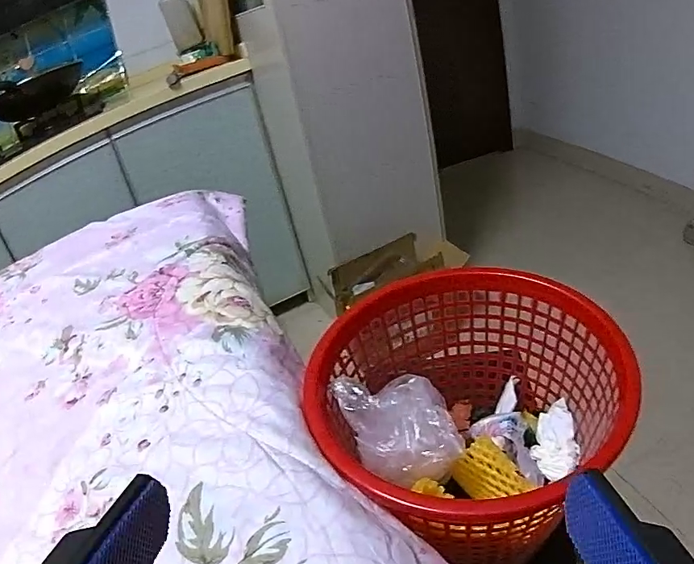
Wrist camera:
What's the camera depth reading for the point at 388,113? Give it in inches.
43.3
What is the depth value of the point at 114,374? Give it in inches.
12.7
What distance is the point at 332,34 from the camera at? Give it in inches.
37.9
